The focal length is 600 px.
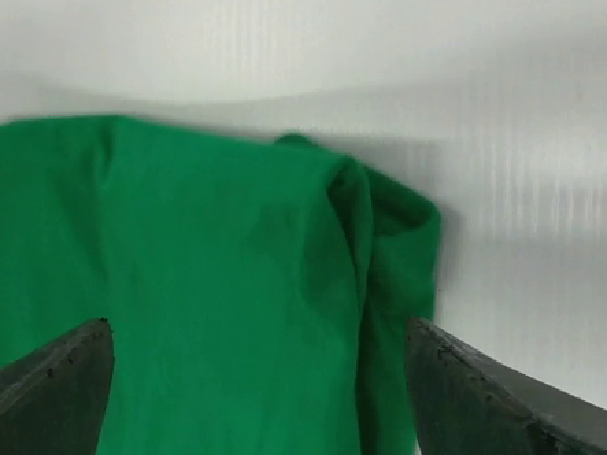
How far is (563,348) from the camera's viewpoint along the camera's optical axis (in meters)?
0.20

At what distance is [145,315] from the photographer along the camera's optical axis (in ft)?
0.89

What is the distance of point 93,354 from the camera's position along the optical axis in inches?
5.00

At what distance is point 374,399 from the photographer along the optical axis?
0.733ft

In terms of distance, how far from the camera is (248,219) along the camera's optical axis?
23.5 centimetres

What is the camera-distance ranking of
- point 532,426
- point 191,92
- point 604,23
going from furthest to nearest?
1. point 191,92
2. point 604,23
3. point 532,426

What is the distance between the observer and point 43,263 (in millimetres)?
304

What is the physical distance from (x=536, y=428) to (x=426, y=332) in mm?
51

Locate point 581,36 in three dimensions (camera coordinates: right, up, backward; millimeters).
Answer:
(86, 59, -191)

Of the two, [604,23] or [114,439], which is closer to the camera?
[604,23]

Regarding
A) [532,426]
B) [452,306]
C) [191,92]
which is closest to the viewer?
[532,426]

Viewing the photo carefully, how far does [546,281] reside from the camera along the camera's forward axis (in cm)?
20.4

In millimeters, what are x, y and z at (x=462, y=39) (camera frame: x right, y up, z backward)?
(54, 64, -208)

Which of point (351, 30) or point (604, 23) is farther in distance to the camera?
point (351, 30)

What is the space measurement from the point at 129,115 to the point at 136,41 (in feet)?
0.11

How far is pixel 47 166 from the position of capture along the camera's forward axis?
29.3cm

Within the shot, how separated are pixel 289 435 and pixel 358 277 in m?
0.08

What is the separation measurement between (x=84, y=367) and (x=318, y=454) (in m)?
0.14

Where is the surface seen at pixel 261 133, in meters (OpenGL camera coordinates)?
(-0.018, 0.039, -0.251)

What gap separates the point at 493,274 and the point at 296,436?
10.1 centimetres

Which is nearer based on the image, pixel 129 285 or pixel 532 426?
pixel 532 426

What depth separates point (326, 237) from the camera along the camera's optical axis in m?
0.22

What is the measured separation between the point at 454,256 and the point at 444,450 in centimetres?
11.1
